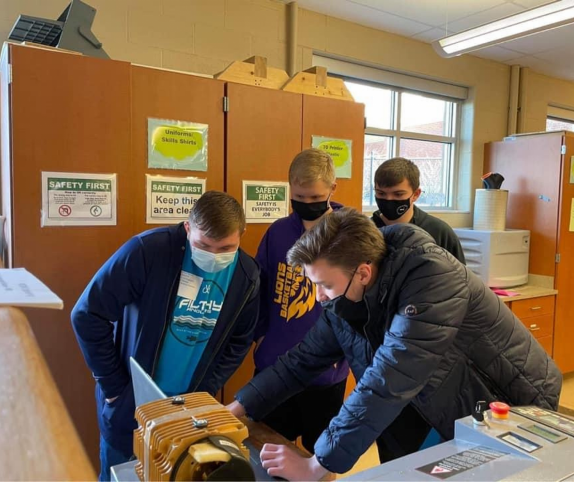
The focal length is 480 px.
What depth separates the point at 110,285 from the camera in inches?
54.7

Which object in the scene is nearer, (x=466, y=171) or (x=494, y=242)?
(x=494, y=242)

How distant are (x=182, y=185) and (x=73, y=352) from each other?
0.80m

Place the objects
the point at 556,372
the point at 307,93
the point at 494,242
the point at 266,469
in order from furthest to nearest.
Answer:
the point at 494,242 > the point at 307,93 > the point at 556,372 > the point at 266,469

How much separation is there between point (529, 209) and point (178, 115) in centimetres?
321

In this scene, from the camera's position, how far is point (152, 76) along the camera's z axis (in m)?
1.97

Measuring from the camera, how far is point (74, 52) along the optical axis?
181 centimetres

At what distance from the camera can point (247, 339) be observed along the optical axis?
1622 millimetres

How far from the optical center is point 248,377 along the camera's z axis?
230 centimetres

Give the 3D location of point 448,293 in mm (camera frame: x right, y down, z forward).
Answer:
(361, 117, 1067)

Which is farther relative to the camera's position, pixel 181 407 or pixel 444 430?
pixel 444 430

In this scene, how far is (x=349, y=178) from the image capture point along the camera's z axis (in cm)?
258

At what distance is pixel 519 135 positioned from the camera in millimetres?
4105

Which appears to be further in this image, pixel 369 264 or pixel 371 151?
pixel 371 151

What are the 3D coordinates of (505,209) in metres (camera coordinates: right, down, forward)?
(1.79, -0.26, 3.91)

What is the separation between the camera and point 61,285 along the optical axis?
181 centimetres

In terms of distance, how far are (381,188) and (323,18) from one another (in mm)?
1831

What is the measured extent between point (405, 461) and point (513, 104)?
4.37m

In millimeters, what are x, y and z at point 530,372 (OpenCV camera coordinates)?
(596, 321, 1165)

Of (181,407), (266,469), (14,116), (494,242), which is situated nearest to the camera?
(181,407)

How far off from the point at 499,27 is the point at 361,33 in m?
1.27

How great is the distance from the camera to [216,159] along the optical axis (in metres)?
2.16

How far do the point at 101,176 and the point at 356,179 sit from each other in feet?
4.41
